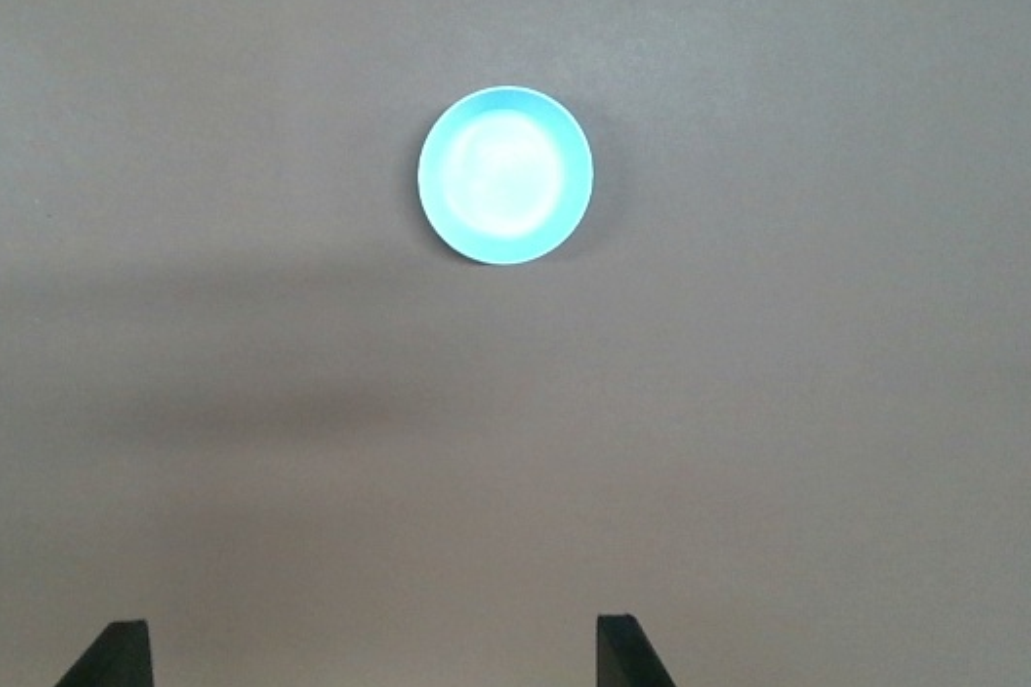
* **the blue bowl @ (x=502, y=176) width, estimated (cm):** 12.5
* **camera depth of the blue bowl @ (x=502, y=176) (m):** 0.555
